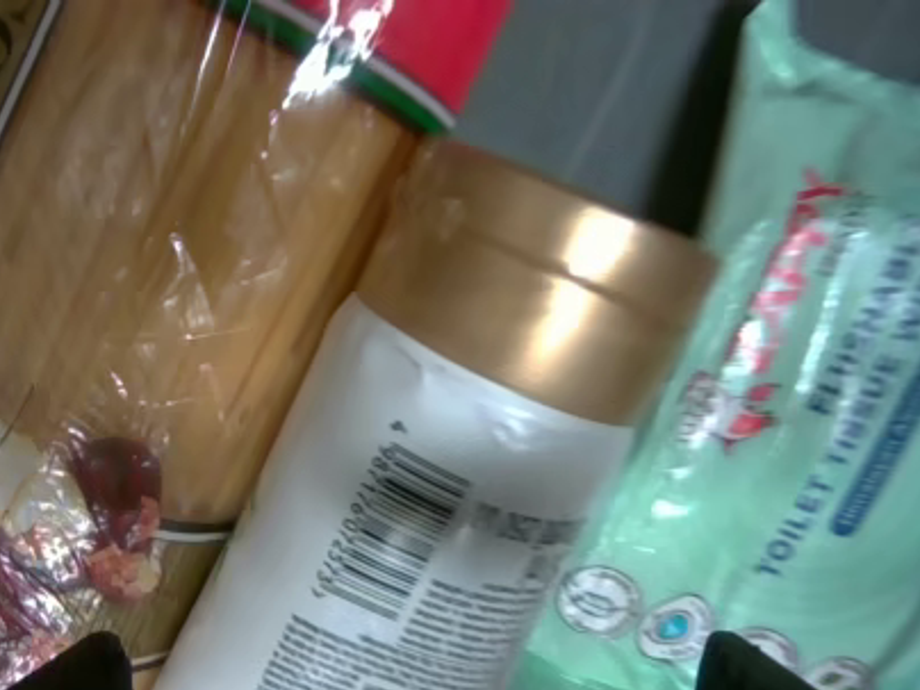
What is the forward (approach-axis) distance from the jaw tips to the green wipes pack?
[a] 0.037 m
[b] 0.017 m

a

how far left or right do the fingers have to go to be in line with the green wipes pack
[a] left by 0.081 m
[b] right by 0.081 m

b

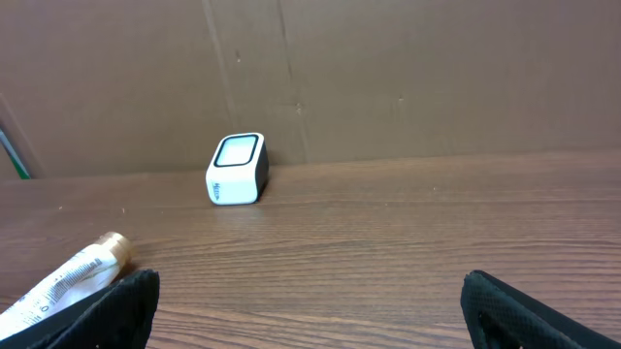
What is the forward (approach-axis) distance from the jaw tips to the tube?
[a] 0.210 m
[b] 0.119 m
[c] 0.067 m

a

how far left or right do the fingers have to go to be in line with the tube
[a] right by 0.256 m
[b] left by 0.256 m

b

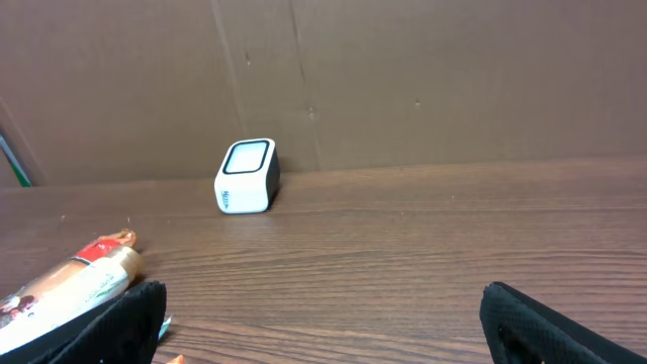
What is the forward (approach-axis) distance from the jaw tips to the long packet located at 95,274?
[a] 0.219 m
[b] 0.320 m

a

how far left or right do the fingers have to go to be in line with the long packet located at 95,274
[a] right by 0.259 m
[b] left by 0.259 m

b

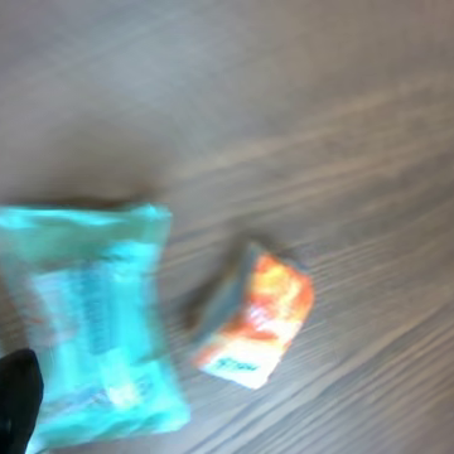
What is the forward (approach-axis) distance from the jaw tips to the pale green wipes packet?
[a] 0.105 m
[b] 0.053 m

a

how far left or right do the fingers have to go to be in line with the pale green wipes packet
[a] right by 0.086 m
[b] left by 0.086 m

b

